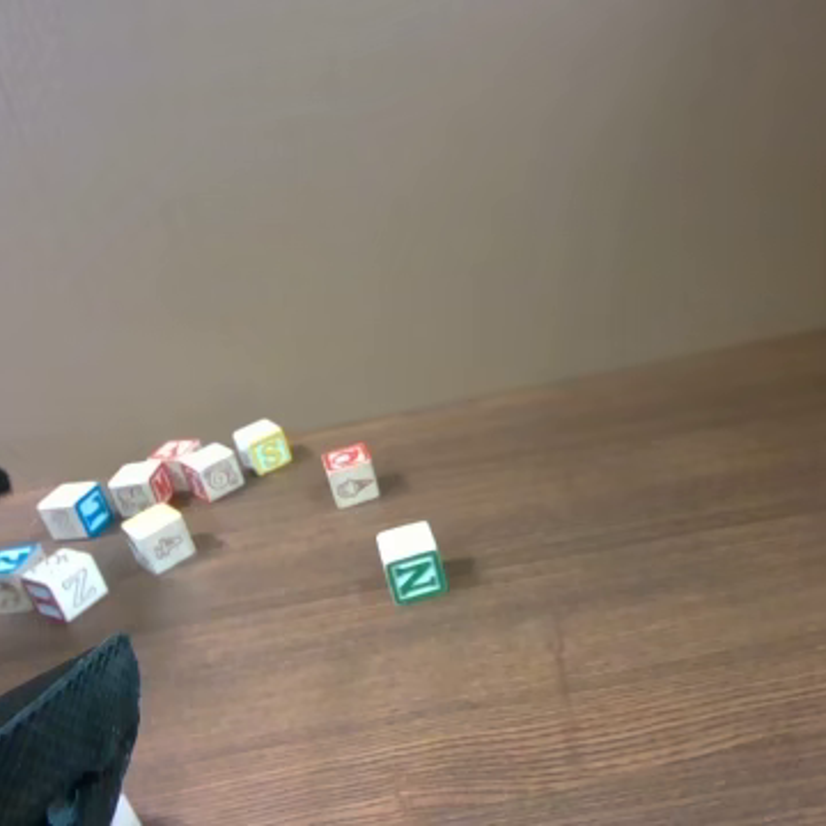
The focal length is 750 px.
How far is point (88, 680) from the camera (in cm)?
8.4
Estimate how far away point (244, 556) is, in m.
0.475
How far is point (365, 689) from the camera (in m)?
0.354
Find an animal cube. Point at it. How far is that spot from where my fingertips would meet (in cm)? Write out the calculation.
Where the fingertips would meet: at (495, 685), depth ~ 9.5 cm
Animal cube: at (63, 583), depth ~ 43.5 cm
Forward = object depth - fingertip depth = 43.5 - 9.5 = 34.0 cm
Right of the fingertips ~ -25.5 cm
Down from the fingertips ~ 6.7 cm
Distance = sqrt(forward**2 + right**2 + down**2) = sqrt(34.0**2 + (-25.5)**2 + 6.7**2) = 43.0 cm
